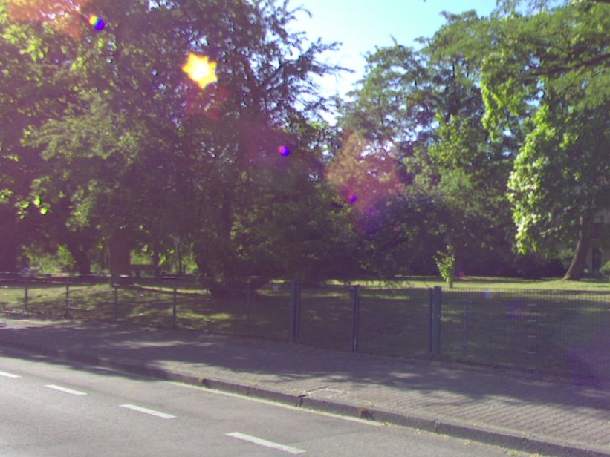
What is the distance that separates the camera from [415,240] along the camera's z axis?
782 inches

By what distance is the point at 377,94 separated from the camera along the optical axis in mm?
45276

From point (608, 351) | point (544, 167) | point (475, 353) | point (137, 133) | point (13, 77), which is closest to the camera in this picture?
point (608, 351)

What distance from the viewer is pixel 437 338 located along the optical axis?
10.3 m

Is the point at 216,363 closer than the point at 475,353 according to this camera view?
No

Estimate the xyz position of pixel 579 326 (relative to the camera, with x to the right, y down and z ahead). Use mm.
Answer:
(4305, 1489, 11137)

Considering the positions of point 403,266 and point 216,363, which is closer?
point 216,363

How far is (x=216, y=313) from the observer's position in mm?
17185

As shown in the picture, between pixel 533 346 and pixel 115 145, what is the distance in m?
8.92

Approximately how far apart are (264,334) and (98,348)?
2.89 m

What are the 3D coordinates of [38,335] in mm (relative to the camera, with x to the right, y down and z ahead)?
(-5514, 2207, 16668)

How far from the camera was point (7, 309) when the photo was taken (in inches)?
911

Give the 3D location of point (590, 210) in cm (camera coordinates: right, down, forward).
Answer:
(1117, -70, 2781)

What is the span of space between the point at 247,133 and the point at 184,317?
443 cm

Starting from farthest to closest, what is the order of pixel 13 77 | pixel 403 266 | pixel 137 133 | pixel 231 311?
pixel 13 77, pixel 403 266, pixel 231 311, pixel 137 133

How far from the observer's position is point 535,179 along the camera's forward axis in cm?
2942

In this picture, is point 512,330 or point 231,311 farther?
point 231,311

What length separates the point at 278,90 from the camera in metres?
17.1

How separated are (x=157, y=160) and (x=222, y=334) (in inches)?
137

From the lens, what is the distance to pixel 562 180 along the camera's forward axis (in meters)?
29.3

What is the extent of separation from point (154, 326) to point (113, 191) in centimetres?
353

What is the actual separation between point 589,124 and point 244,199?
16.8 metres

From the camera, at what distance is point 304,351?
12293 mm
